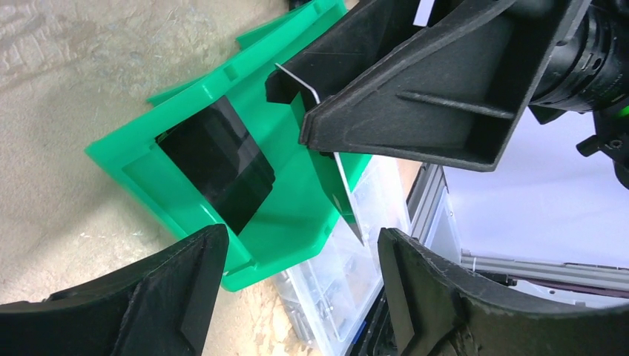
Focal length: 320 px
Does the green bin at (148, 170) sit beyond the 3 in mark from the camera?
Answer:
yes
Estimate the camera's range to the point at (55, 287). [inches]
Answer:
6.2 in
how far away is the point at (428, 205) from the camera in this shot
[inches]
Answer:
23.1 in
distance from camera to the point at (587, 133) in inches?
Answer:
19.0 in
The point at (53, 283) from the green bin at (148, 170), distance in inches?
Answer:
2.9 in
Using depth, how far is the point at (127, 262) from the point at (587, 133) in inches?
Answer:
24.1 in
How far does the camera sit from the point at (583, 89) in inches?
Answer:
6.8 in
